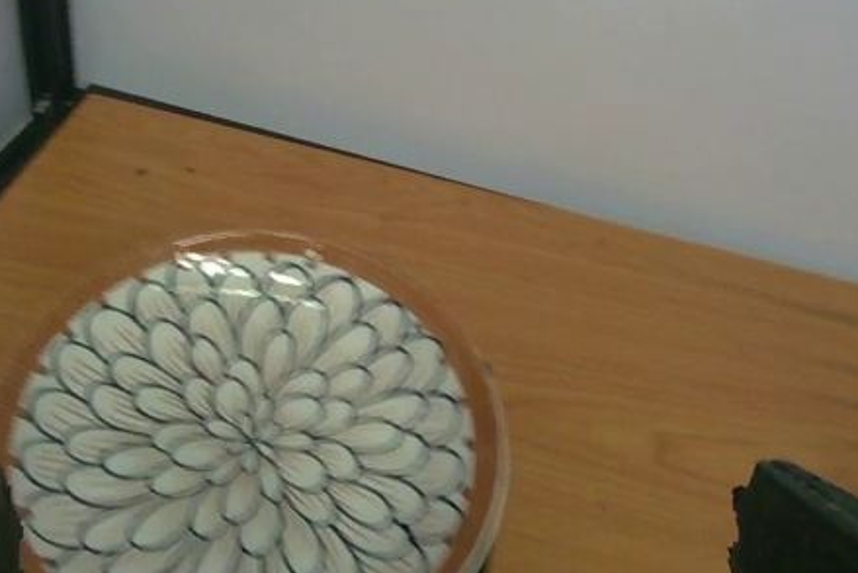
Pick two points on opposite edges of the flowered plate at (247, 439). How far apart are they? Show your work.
Actual size ≈ 19.1 cm
Edges: (8, 464), (505, 464)
Apparent size = 505 − 8 = 497 px
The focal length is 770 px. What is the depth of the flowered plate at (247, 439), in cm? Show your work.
Depth = focal length × actual size / apparent size = 770 × 19.1 / 497 = 29.6 cm
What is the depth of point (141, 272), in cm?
35.9
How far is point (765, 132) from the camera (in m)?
0.529
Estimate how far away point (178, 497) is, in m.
0.307
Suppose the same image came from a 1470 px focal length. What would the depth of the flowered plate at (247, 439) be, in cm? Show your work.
Depth = focal length × actual size / apparent size = 1470 × 19.1 / 497 = 56.5 cm
